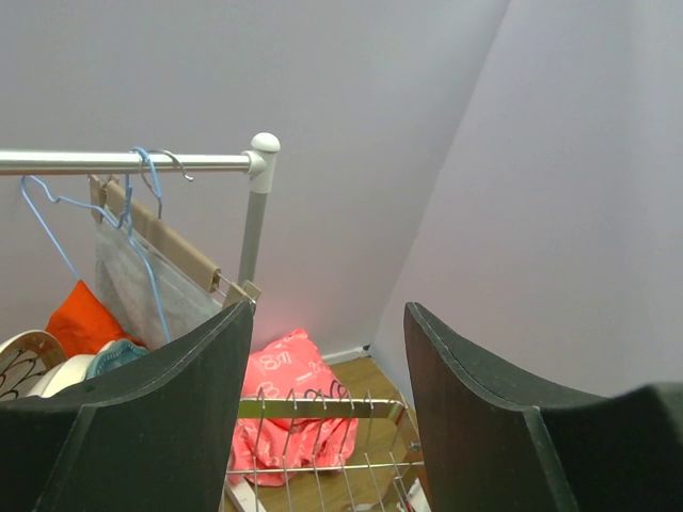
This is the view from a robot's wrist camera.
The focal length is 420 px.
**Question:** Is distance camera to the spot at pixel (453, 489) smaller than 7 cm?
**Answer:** No.

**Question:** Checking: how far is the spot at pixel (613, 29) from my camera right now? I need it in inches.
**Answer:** 25.4 in, roughly.

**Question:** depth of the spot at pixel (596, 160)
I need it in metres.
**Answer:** Looks like 0.679 m.

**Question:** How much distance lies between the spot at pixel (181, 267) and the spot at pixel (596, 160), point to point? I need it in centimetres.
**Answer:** roughly 65.6 cm

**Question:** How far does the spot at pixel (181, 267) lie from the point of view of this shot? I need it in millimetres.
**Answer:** 404 mm, roughly.

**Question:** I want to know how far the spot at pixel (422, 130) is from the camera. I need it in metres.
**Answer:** Somewhere near 0.846 m.

